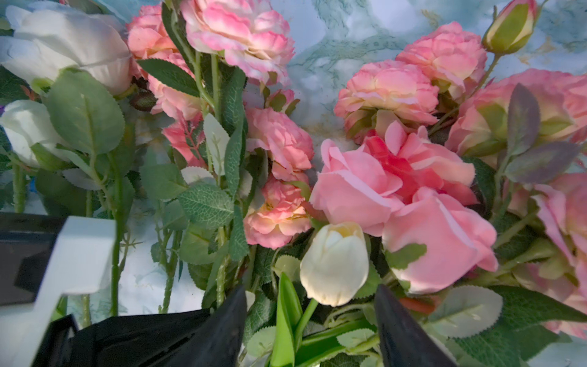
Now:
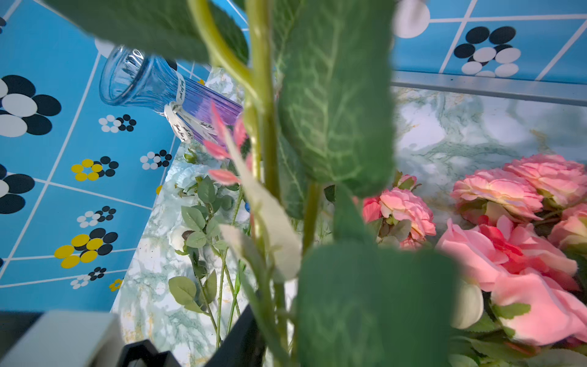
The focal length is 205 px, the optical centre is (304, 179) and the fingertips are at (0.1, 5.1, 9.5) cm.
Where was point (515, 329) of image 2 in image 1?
[411, 280]
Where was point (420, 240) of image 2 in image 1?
[290, 179]
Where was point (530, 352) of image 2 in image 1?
[429, 305]
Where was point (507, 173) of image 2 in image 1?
[396, 63]
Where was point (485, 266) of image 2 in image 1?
[371, 202]
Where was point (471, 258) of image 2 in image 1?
[352, 192]
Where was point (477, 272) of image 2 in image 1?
[361, 212]
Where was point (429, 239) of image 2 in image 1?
[305, 176]
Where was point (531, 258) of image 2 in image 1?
[423, 173]
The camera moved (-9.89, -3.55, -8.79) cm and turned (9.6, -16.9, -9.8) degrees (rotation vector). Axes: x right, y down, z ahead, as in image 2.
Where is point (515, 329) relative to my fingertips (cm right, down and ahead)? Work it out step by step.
In image 1: (411, 280)
Lens distortion: small
With the camera's turn undone = (411, 280) rotated by (-9.6, 16.9, 9.8) degrees = (496, 391)
Shift in y = 391 - 329 = 62 px
Pixels from centre = 391 - 179 = 212 px
Depth = (focal length · move down - pixels from centre · move ahead) / shift = (205 · (-3.55) - 212 · (-8.79)) / 62 = (-727.75 - (-1863.48)) / 62 = 1135.73 / 62 = 18.3 cm
Right of the camera ≈ 18.8 cm
Down from the camera ≈ 12.6 cm
From the fingertips = (right, down, depth) - fingertips = (18.8, 12.6, 18.3) - (0.1, 5.1, 9.5) = (18.7, 7.5, 8.8) cm
Between the fingers? no
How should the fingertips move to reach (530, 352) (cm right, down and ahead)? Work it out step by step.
In image 1: (429, 305)
Lens distortion: small
With the camera's turn undone = (429, 305) rotated by (-9.6, 16.9, 9.8) degrees = (526, 445)
Shift in y = 445 - 352 = 93 px
Pixels from centre = 445 - 179 = 266 px
Depth = (focal length · move down - pixels from centre · move ahead) / shift = (205 · (-3.55) - 266 · (-8.79)) / 93 = (-727.75 - (-2338.14)) / 93 = 1610.39 / 93 = 17.3 cm
Right of the camera ≈ 19.0 cm
Down from the camera ≈ 13.7 cm
From the fingertips = (right, down, depth) - fingertips = (19.0, 13.7, 17.3) - (0.1, 5.1, 9.5) = (18.9, 8.6, 7.8) cm
Between the fingers? no
